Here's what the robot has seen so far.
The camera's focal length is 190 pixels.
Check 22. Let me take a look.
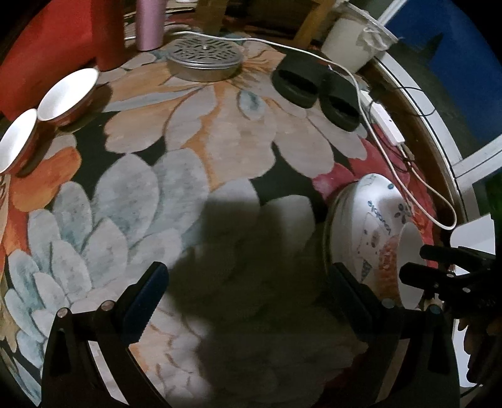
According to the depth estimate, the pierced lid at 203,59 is 230 millimetres from the camera.
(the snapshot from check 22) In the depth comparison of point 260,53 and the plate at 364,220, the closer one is the plate at 364,220.
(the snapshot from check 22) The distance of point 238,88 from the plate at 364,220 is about 276 millimetres.
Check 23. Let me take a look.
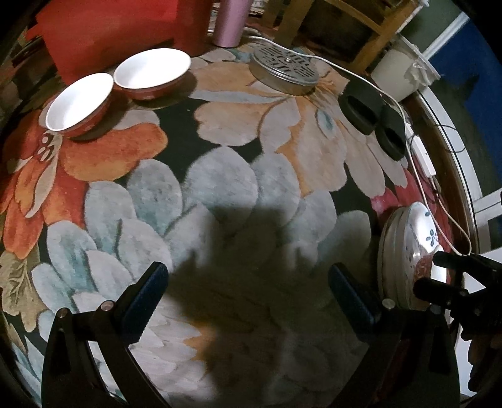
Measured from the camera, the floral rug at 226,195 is 208 millimetres away.
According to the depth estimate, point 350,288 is 81 millimetres from the camera.
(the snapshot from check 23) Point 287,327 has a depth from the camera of 180 millimetres.
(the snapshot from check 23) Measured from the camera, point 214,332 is 161 millimetres away.
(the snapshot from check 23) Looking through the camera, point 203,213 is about 195 millimetres away.
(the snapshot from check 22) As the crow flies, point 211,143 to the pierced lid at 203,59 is 155 millimetres.
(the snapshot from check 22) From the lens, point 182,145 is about 214 millimetres away.
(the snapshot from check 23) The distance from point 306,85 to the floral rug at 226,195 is 244 millimetres.
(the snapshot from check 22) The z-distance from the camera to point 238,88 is 276 millimetres.
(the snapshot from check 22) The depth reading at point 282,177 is 242 millimetres.
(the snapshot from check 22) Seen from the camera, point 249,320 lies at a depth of 175 millimetres.
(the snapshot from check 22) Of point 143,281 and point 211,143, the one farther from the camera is point 211,143.
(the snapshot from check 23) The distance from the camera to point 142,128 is 203 millimetres.
